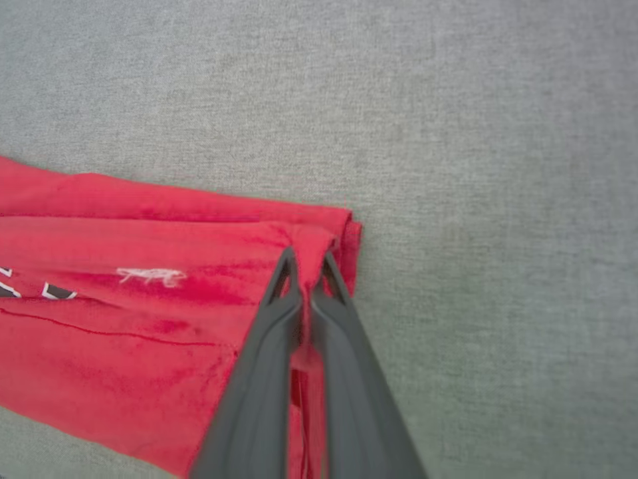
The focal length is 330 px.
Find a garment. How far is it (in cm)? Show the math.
Position in the image: (99, 273)
Opposite edges: (72, 434), (119, 180)
Size in the image = √((119 − 72)² + (434 − 180)²) = 258 px
Physical size ≈ 13.7 cm
Depth = focal length × physical size / size in the image = 330 × 13.7 / 258 = 17.5 cm
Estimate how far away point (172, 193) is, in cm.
16.6
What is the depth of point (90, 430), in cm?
16.0
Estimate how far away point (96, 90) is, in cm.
20.2
